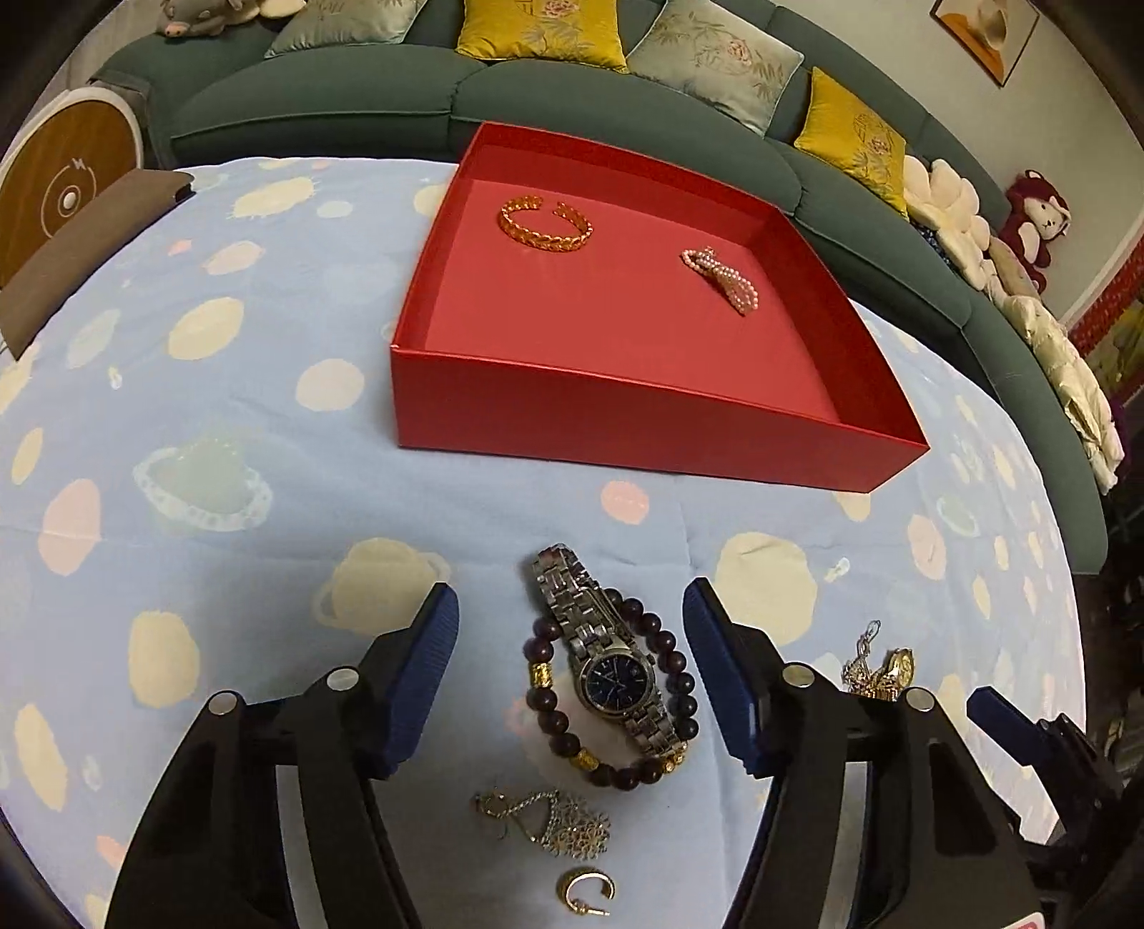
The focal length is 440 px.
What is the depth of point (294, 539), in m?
0.125
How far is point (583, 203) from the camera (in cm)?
27.6
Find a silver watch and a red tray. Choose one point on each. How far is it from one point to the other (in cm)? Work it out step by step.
Silver watch: at (613, 675), depth: about 12.6 cm
Red tray: at (601, 353), depth: about 20.1 cm
Gap in the image plane: about 11.9 cm
Depth gap = 20.1 - 12.6 = 7.5 cm
Straight-line distance = sqrt(gap in the image plane^2 + depth gap^2) = sqrt(11.9^2 + 7.5^2) = 14.1 cm
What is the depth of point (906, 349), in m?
0.345
